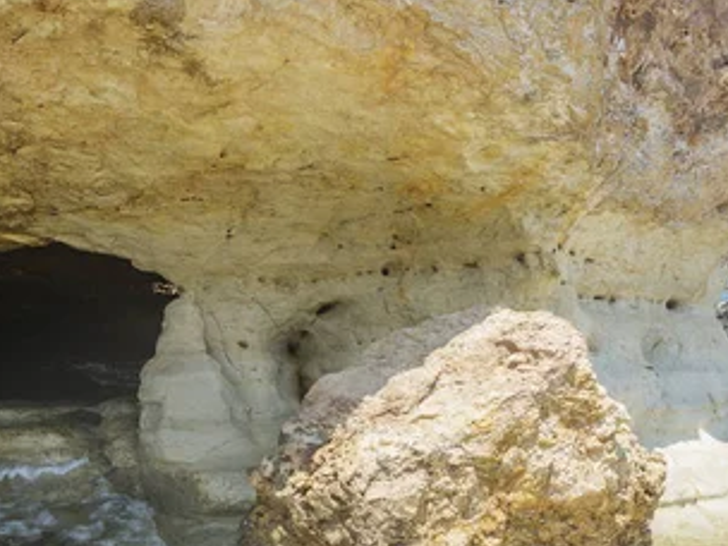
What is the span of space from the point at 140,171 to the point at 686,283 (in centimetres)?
557

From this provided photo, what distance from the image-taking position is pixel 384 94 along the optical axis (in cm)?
395

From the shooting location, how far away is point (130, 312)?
1003 cm

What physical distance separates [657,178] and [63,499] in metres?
5.24

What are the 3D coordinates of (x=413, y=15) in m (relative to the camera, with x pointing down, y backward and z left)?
(-1.28, -3.59, -0.23)

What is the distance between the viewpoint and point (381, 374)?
382 cm

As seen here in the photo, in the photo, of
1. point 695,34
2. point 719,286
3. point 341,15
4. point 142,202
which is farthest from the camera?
point 719,286

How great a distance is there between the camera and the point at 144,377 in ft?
17.1

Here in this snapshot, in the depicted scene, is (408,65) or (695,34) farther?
(695,34)

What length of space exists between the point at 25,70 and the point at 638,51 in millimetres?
4286

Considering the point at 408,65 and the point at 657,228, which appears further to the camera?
the point at 657,228

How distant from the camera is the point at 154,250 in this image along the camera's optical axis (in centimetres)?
521

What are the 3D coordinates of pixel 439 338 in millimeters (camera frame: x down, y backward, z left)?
(356, -3961, -394)

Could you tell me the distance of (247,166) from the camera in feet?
14.9

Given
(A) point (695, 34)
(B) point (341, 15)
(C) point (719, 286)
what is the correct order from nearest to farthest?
1. (B) point (341, 15)
2. (A) point (695, 34)
3. (C) point (719, 286)

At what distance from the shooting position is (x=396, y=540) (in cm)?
308

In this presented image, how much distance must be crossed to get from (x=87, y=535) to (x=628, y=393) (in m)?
4.19

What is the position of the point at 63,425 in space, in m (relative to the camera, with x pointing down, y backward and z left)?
(1.19, -5.42, 2.36)

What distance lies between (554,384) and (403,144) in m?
1.65

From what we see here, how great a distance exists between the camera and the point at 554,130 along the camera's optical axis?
421 cm

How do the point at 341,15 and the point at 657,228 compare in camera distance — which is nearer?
the point at 341,15

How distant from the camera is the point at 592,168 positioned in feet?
15.4

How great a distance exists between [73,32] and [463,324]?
2522mm
